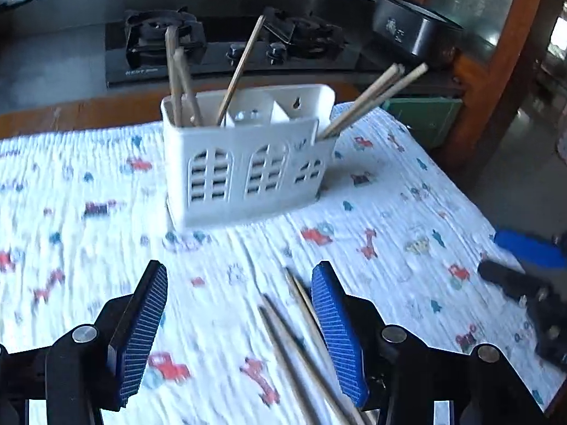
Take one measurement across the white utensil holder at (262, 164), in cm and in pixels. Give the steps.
Real span ≈ 15.1 cm
Edges: (245, 89), (258, 218)
Span in pixels = √((258 − 245)² + (218 − 89)²) = 130 px
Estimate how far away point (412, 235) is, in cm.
41.3
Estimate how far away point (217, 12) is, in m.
1.036
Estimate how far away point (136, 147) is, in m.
0.480
